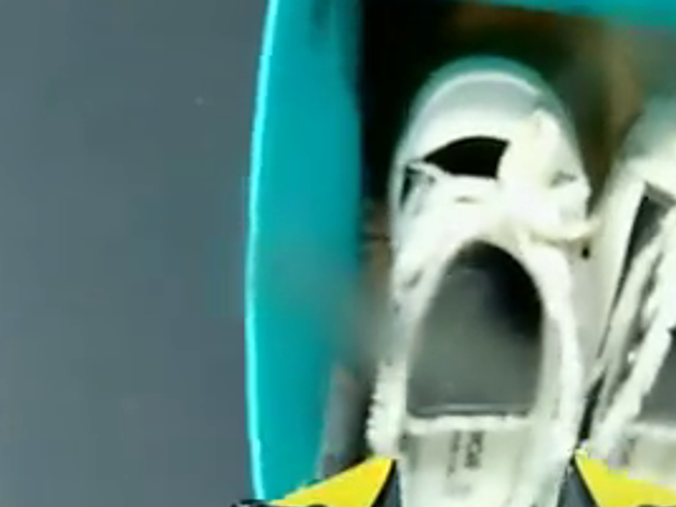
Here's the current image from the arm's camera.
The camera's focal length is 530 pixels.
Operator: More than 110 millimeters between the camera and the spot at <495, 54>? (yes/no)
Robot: Yes.
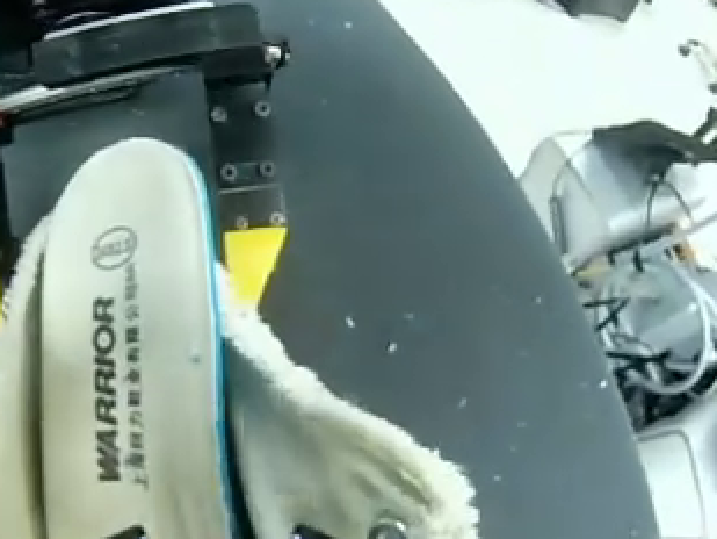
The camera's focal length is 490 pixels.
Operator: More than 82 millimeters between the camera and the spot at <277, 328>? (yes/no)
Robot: Yes.
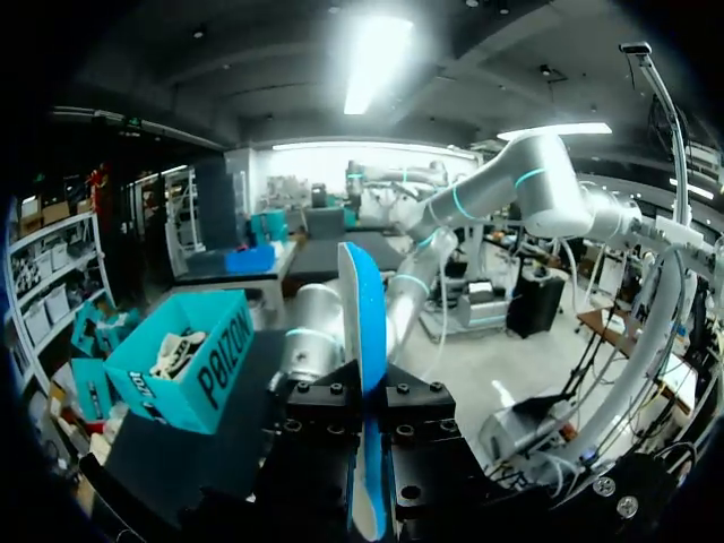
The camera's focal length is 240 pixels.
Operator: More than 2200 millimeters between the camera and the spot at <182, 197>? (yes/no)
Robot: Yes.
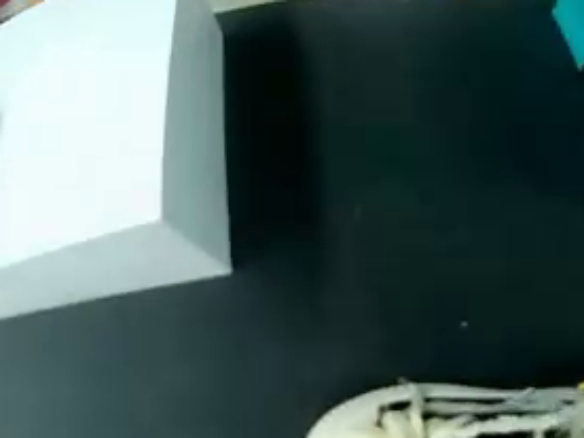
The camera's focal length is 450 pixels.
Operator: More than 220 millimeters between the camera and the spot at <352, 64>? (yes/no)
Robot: Yes.
